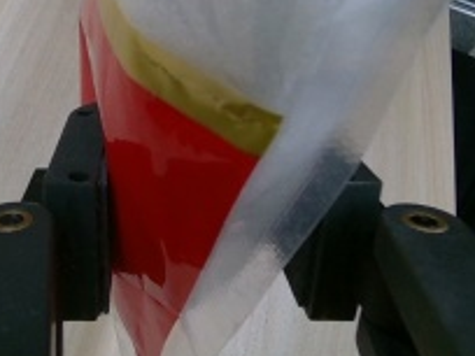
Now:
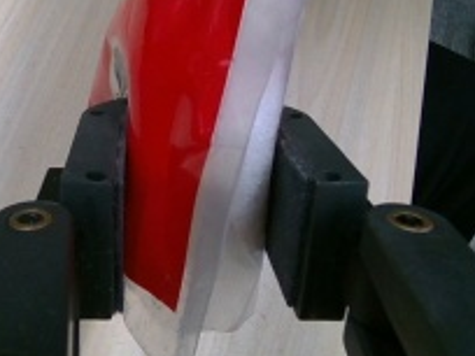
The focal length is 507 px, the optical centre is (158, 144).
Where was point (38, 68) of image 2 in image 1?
[4, 68]
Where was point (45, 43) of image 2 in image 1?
[12, 39]
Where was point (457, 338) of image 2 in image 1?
on the gripper
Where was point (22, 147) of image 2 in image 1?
out of view
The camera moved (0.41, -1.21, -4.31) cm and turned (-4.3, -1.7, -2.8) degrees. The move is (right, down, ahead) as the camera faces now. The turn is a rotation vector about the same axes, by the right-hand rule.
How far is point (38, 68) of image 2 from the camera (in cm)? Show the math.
Same point in image 1: (4, 68)
Lens distortion: small
With the camera's turn undone = (4, 68) rotated by (4.3, 1.7, 2.8) degrees = (23, 22)
Parallax in y = 22 − 68 = -46 px
Pixels from centre = 22 − 144 = -122 px
Depth = (focal length × move down − pixels from centre × move ahead) / parallax = (507 × (-1.21) − (-122) × (-4.31)) / (-46) = (-613.47 − 525.82) / (-46) = -1139.29 / (-46) = 24.8 cm
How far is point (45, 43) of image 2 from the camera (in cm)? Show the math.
Same point in image 1: (12, 39)
Lens distortion: small
With the camera's turn undone = (12, 39) rotated by (4.3, 1.7, 2.8) degrees = (32, -7)
Parallax in y = -7 − 43 = -50 px
Pixels from centre = -7 − 144 = -151 px
Depth = (focal length × move down − pixels from centre × move ahead) / parallax = (507 × (-1.21) − (-151) × (-4.31)) / (-50) = (-613.47 − 650.81) / (-50) = -1264.28 / (-50) = 25.3 cm
